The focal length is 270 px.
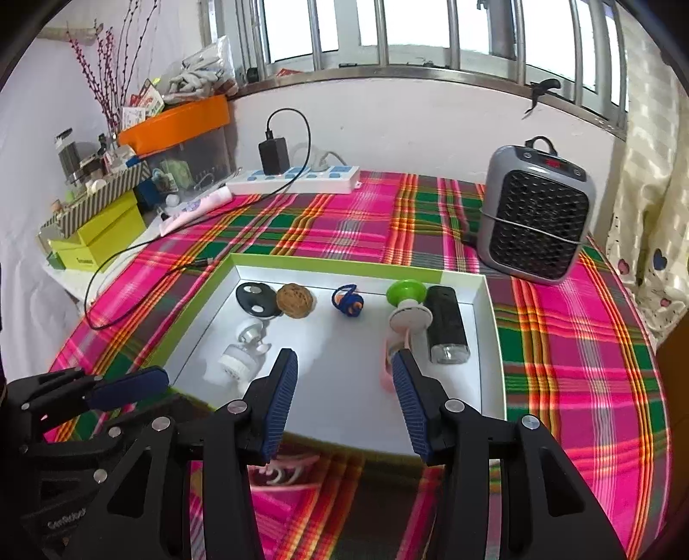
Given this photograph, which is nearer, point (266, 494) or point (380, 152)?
point (266, 494)

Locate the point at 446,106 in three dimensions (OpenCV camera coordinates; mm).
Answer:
(199, -351, 393)

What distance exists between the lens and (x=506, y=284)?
0.235 meters

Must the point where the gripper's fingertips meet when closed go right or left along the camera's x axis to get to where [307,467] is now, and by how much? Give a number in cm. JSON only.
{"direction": "left", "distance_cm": 2.2}

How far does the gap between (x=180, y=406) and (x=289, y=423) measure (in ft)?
0.249

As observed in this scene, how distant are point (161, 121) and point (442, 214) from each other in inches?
21.15

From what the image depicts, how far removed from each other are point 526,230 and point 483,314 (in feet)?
0.319

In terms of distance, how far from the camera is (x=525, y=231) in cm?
20.2

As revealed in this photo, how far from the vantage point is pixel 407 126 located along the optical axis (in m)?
0.446

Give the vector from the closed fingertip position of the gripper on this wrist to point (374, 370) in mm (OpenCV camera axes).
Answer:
(22, 23, 57)

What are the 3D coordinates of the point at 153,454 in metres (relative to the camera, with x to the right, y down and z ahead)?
(-0.053, 0.047, 0.049)

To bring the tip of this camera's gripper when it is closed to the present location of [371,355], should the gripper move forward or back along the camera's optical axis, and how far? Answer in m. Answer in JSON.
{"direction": "forward", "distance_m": 0.066}

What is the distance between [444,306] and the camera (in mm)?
195

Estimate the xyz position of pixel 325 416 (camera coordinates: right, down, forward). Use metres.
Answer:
(-0.011, 0.085, 0.162)

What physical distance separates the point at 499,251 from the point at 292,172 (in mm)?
375

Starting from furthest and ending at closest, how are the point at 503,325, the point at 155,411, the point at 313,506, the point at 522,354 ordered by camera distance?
the point at 503,325 > the point at 522,354 > the point at 313,506 > the point at 155,411

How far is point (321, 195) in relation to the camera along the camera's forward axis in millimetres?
412

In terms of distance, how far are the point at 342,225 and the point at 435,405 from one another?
0.283m

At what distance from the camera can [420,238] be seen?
0.303 meters

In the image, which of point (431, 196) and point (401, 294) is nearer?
point (401, 294)

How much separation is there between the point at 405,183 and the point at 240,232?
0.290 meters

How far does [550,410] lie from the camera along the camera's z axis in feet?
0.451

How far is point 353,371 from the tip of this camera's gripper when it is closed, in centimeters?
6.2

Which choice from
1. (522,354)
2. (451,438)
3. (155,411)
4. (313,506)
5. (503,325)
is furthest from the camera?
(503,325)

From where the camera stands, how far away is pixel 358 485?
0.417 ft

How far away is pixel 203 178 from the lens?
0.512m

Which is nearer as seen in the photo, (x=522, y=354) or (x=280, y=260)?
(x=522, y=354)
